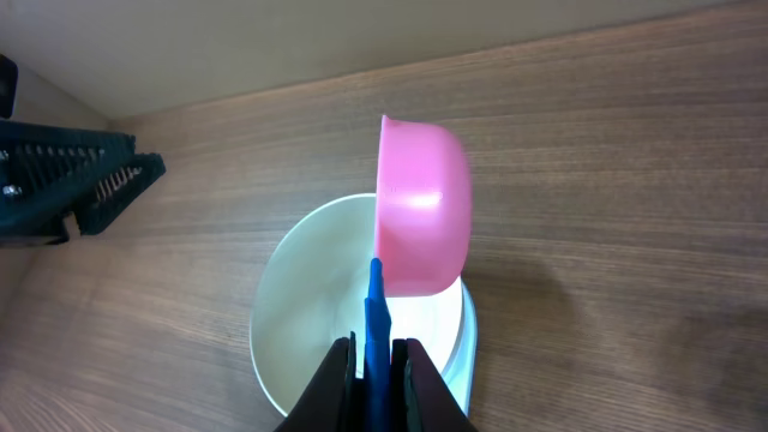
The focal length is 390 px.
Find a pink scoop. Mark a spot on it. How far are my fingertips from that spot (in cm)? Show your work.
Where the fingertips would meet: at (379, 358), depth: about 9.5 cm
Pink scoop: at (423, 181), depth: about 12.9 cm
Forward = object depth - fingertip depth = 12.9 - 9.5 = 3.4 cm
Right of the fingertips: about 1.4 cm
Down from the fingertips: about -4.6 cm
Distance = sqrt(forward^2 + right^2 + down^2) = sqrt(3.4^2 + 1.4^2 + (-4.6)^2) = 5.9 cm
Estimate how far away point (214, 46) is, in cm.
55.2
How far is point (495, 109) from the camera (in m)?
0.41
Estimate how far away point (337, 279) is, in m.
0.34
